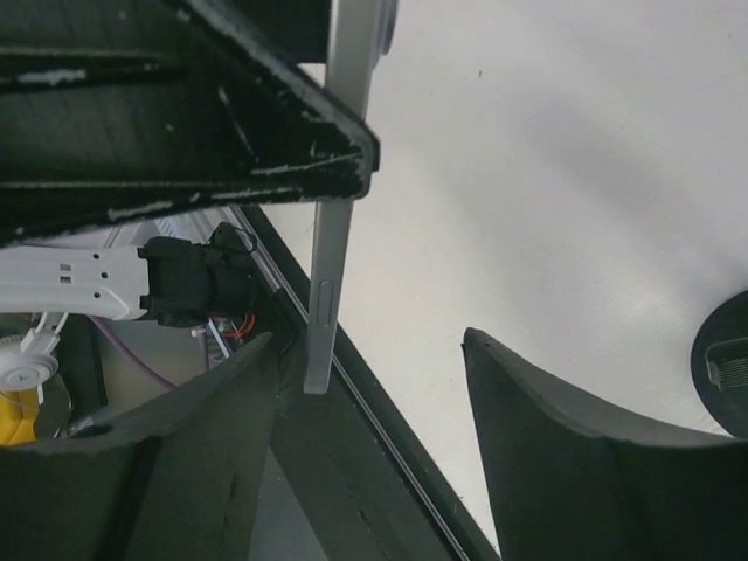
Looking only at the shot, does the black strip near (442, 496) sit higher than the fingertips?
No.

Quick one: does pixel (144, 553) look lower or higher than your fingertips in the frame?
Lower.

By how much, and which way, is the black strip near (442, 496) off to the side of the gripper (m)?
Right by 0.061 m.

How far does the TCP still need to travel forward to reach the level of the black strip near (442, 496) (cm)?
Roughly 3.2 cm.

